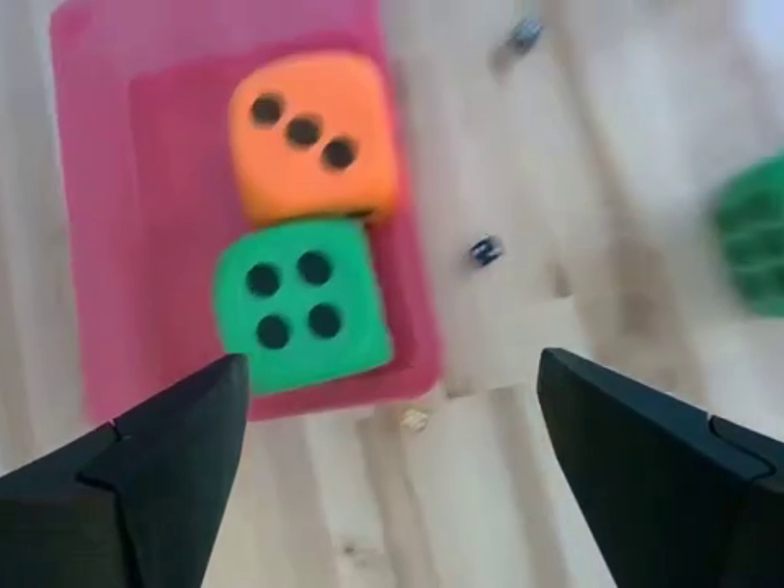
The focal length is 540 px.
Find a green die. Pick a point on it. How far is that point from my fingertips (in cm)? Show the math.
Where the fingertips would meet: at (405, 382), depth: about 10.9 cm
Green die: at (298, 302), depth: about 25.5 cm
Forward = object depth - fingertip depth = 25.5 - 10.9 = 14.6 cm
Right of the fingertips: about -3.7 cm
Down from the fingertips: about -1.3 cm
Total distance = sqrt(forward^2 + right^2 + down^2) = sqrt(14.6^2 + (-3.7)^2 + (-1.3)^2) = 15.1 cm
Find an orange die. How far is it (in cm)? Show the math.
Pixel: (312, 131)
Edge pixels: (309, 52), (317, 214)
Span in the image = sqrt((317 - 309)^2 + (214 - 52)^2) = 162 px
True span: about 8.4 cm
Depth = focal length * true span / span in the image = 540 * 8.4 / 162 = 28.0 cm
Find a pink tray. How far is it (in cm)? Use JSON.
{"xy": [152, 56], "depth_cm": 36.6}
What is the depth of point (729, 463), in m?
0.062
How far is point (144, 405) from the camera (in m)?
0.081
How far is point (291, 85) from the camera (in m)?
0.266
